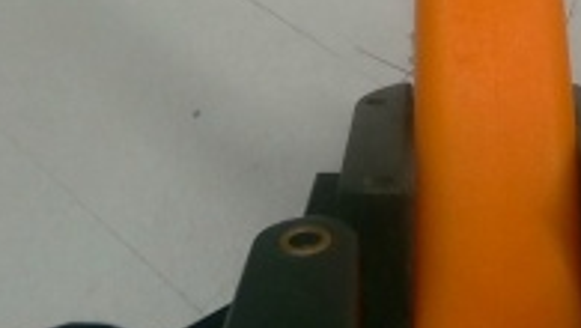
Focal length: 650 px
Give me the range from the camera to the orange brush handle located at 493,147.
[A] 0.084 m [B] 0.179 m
[A] 0.084 m
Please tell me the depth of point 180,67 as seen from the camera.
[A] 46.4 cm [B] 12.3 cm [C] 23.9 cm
[C] 23.9 cm
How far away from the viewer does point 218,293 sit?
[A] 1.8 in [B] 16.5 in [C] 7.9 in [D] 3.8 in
[C] 7.9 in
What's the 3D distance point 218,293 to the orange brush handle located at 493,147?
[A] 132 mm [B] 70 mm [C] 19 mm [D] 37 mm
[A] 132 mm
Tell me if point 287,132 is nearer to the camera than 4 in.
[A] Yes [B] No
[B] No
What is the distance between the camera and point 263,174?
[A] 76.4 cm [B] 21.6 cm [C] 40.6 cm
[B] 21.6 cm
